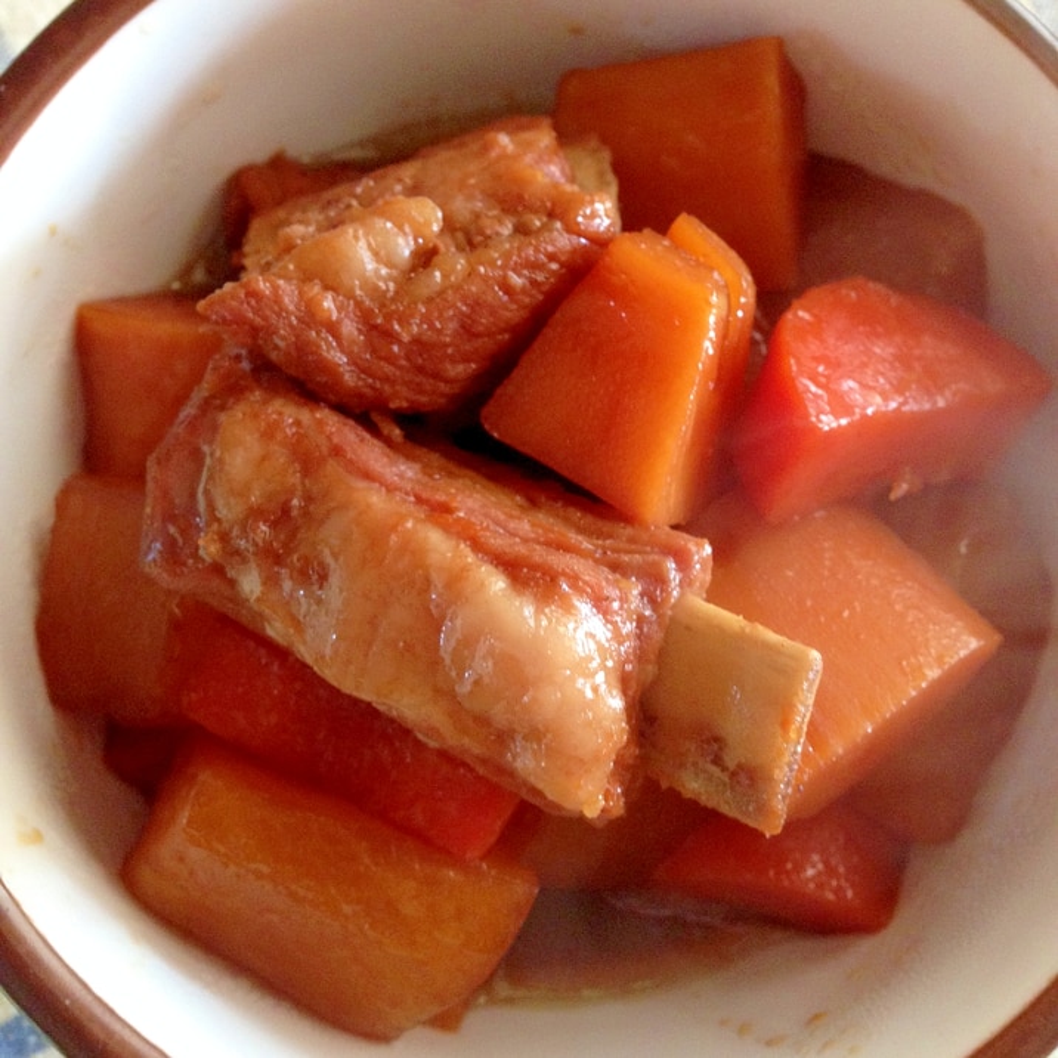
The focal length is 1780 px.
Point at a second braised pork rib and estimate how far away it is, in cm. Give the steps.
Position in the image: (420, 581)
Opposite edges: (163, 448), (637, 696)
Size in pixels = √((637 − 163)² + (696 − 448)²) = 535 px
Physical size ≈ 4.7 cm
Distance from the camera = focal length × physical size ÷ size in pixels = 1780 × 4.7 ÷ 535 = 15.6 cm
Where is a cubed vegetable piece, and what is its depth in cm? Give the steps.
Position in the image: (321, 896)
Opposite edges: (147, 825), (495, 964)
Size in pixels = √((495 − 147)² + (964 − 825)²) = 375 px
Physical size ≈ 3.5 cm
Distance from the camera = focal length × physical size ÷ size in pixels = 1780 × 3.5 ÷ 375 = 16.6 cm
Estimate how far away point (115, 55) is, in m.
0.164
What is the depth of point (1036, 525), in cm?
18.6
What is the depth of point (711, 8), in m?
0.178
